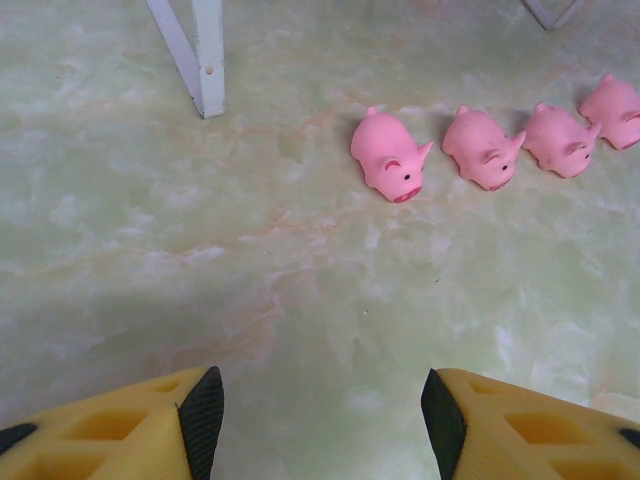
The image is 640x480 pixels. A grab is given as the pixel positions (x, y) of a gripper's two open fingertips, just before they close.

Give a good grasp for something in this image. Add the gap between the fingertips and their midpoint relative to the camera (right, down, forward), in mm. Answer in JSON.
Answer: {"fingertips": [[328, 150], [431, 174]], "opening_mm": 59, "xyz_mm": [33, -42, 213]}

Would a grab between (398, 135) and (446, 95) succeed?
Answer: No

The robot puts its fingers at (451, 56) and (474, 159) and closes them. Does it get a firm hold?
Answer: No

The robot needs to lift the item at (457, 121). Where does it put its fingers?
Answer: [[468, 103], [491, 220]]

